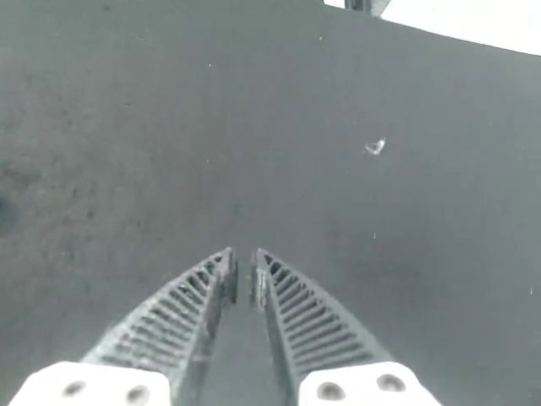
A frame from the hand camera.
hey which is further back, the spot at (200,211) or the spot at (491,139)
=> The spot at (491,139)
How do the spot at (426,101) and the spot at (179,132) compare, which is closer to the camera?
=> The spot at (179,132)
As seen in the photo, which lies farther from the camera: the spot at (280,187) or the spot at (354,62)?
=> The spot at (354,62)
Need depth of the spot at (249,205) from the camera.
=> 13.1 inches
